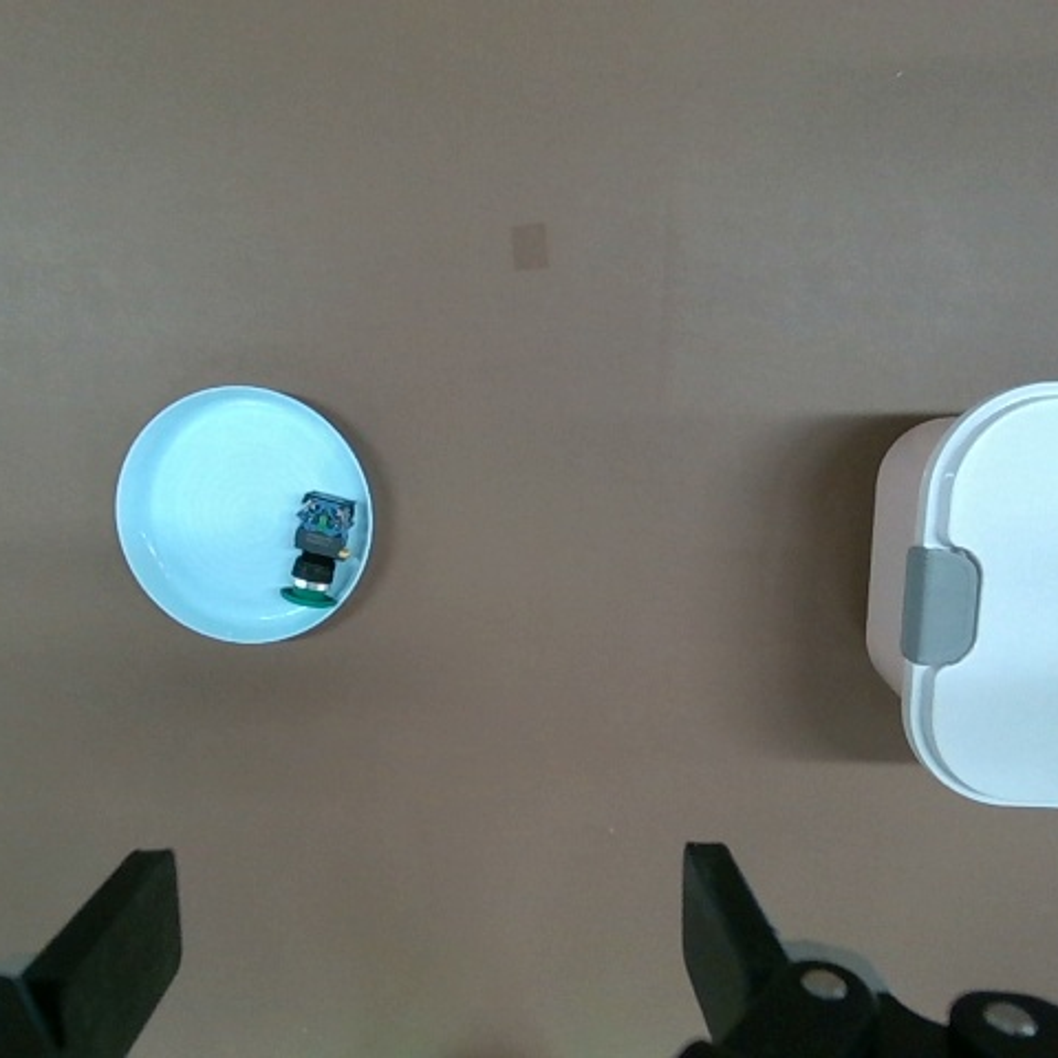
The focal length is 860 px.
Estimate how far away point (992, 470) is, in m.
0.443
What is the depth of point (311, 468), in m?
0.608
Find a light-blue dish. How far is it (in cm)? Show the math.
Location: (221, 468)
Edge pixels: (244, 386), (244, 642)
Apparent size = 642 - 386 = 256 px
Real size ≈ 18.3 cm
Distance = focal length · real size / apparent size = 860 · 18.3 / 256 = 61.5 cm
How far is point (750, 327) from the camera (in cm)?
58.1
